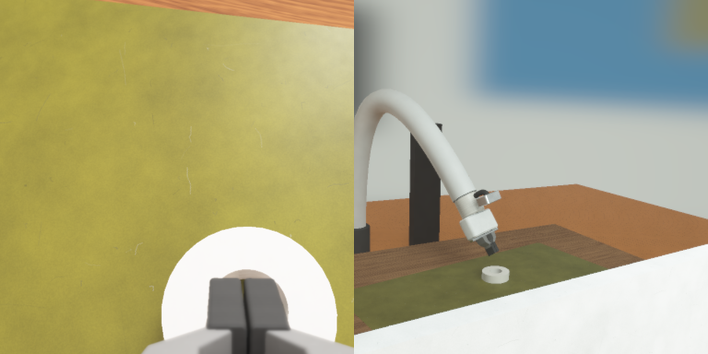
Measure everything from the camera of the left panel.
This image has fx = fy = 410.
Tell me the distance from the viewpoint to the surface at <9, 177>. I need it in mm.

229

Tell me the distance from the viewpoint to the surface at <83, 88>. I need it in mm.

247

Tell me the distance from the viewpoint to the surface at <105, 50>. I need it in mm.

258

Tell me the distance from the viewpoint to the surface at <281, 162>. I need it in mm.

205

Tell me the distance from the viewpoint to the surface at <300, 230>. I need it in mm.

188

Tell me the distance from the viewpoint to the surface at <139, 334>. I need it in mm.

181

